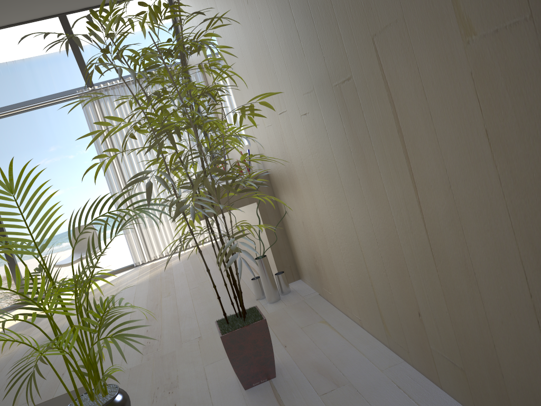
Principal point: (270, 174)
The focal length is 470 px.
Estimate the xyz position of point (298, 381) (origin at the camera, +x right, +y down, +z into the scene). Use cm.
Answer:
(12, 84, 191)

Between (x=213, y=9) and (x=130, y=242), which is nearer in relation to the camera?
(x=213, y=9)

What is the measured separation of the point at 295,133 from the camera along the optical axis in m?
2.29

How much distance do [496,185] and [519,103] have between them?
0.67 feet

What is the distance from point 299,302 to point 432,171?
1736 mm

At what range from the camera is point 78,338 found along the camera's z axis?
1790mm

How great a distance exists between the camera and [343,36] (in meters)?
1.49

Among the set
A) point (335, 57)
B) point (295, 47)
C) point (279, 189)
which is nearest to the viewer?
point (335, 57)

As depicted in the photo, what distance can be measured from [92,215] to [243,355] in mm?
836

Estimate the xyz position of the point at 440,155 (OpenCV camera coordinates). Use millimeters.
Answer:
(430, -48, 1179)

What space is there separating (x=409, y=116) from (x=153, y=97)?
1215mm

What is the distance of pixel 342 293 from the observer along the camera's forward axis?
235 cm

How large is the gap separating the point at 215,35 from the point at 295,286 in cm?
176

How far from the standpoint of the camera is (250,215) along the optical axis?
3553mm

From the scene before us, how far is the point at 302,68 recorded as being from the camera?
75.4 inches

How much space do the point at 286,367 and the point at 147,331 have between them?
1355 mm

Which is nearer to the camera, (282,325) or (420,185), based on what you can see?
(420,185)

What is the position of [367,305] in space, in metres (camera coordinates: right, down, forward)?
(0.43, 0.57, 2.05)

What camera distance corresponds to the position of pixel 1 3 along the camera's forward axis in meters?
4.03

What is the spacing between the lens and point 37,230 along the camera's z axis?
1437 centimetres

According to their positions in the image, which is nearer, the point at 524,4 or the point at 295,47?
the point at 524,4

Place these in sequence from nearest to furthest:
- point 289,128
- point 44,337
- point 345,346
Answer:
point 345,346
point 289,128
point 44,337

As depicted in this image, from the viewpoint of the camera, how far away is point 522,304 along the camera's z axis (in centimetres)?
106
